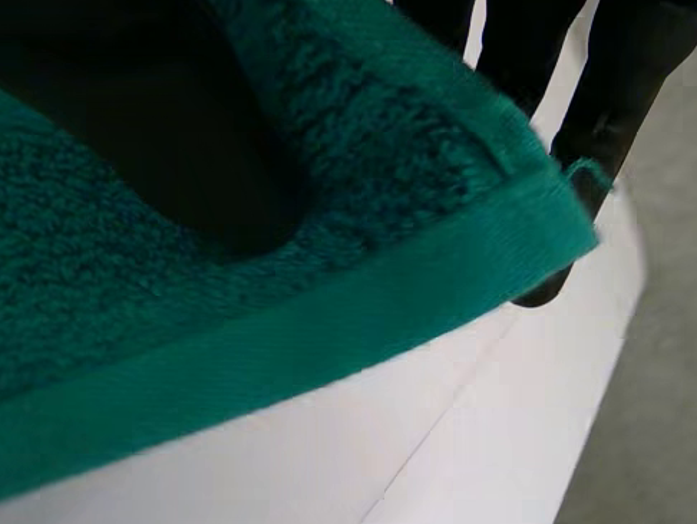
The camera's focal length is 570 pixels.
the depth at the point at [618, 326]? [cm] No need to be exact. around 54 cm
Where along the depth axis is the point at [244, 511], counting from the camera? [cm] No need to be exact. around 19 cm
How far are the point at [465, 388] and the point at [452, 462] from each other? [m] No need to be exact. around 0.04 m
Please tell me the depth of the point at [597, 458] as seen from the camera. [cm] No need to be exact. around 83 cm
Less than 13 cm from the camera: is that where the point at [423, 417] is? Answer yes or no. no
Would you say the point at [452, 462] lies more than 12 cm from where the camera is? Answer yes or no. yes
